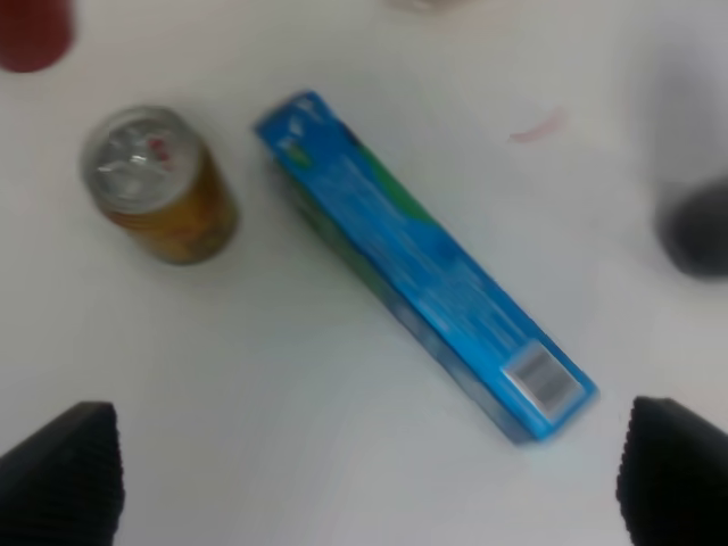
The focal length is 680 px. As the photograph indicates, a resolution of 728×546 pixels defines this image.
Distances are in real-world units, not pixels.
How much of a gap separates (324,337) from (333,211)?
0.083 metres

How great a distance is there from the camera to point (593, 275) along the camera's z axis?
42.3 centimetres

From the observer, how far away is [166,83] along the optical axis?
1.510 feet

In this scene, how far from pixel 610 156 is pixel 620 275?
80 millimetres

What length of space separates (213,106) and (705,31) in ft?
1.097

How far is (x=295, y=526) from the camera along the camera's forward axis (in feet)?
1.255

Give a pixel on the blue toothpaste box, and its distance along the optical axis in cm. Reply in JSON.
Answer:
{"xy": [421, 262], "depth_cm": 36.6}

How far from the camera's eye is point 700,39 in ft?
1.524

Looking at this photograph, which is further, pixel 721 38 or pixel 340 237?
pixel 721 38

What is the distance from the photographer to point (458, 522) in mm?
383

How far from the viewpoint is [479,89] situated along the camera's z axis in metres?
0.458

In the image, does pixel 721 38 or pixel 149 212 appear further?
pixel 721 38

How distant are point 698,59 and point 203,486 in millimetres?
415

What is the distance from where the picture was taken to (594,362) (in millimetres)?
408

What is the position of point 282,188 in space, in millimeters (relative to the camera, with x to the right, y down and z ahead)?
(-51, -57, 439)

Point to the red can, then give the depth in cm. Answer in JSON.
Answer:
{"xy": [34, 27], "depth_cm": 43.2}

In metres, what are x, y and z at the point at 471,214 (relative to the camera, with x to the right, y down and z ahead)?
(0.070, -0.040, 0.434)

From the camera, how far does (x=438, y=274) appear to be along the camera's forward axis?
0.364 metres
